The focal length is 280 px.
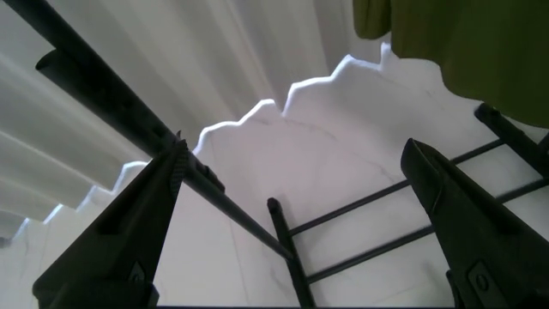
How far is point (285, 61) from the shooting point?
1.026 metres

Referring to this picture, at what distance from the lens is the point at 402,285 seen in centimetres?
66.9

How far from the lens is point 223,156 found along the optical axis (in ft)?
3.543

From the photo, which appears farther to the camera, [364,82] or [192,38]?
[364,82]

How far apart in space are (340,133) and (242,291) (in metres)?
0.595

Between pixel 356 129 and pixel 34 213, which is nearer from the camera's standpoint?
pixel 356 129

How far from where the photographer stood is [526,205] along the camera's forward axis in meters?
0.678

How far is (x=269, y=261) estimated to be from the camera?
0.804m

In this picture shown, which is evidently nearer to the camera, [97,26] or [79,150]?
[97,26]

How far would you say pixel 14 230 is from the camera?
1.203m

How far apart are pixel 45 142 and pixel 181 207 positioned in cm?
51.1

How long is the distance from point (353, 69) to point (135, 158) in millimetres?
971

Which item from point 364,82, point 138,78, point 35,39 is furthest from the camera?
point 364,82

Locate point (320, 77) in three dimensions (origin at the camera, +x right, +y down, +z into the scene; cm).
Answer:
(19.0, -30.5, 110.9)

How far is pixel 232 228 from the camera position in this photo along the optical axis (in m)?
0.900

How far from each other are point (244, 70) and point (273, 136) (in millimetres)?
264

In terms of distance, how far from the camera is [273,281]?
76.9 centimetres

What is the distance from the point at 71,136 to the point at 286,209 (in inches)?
31.83

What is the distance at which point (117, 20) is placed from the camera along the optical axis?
0.767m

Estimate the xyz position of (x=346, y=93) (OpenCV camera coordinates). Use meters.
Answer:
(0.284, -0.233, 1.063)

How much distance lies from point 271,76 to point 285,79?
7.0 centimetres

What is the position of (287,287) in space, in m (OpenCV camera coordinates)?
(0.041, 0.364, 0.749)

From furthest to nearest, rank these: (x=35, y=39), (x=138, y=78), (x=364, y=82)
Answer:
(x=364, y=82)
(x=138, y=78)
(x=35, y=39)
